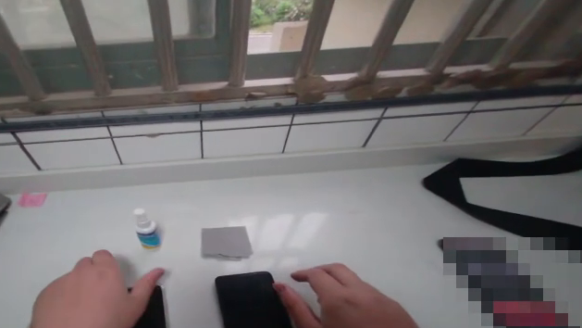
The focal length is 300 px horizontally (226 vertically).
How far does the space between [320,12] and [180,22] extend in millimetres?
225

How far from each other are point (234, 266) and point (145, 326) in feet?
0.497

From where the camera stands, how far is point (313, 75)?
48.9 cm

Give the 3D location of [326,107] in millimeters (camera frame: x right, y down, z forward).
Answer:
(47, -116, 525)

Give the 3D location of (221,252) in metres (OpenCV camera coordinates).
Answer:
(-0.097, 0.173, 0.415)

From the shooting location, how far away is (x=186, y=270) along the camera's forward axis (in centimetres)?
37.2

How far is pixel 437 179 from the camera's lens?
2.084 ft

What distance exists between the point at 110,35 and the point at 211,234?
1.566ft

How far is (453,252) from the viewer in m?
0.484

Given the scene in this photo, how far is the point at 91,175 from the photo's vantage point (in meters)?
0.461

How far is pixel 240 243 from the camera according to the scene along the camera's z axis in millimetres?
438

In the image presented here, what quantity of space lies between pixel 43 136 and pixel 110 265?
31.1cm

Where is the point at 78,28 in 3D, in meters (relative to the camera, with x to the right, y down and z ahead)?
(-0.253, -0.225, 0.321)

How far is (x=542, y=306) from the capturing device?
1.407ft

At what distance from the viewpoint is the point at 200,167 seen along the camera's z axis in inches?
20.97

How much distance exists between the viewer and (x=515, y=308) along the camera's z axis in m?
0.437
